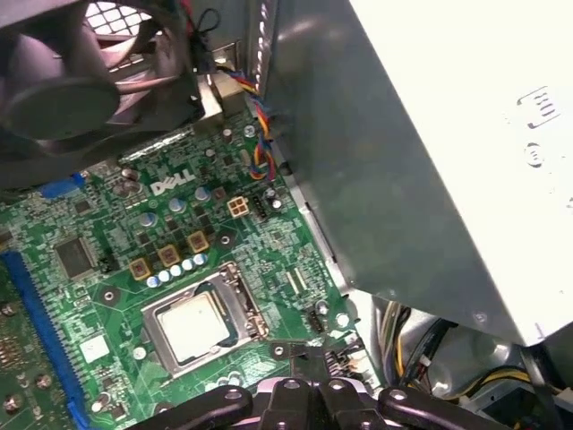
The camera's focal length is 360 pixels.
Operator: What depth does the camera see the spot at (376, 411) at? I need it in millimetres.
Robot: approx. 94 millimetres
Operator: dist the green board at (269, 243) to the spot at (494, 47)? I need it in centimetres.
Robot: approx. 15.9 centimetres
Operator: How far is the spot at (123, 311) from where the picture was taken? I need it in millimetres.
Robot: approx. 209 millimetres
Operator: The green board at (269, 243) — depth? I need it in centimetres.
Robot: approx. 22.3 centimetres
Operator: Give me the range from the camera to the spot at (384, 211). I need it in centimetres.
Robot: approx. 12.8 centimetres
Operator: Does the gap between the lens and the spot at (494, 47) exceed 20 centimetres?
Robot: no
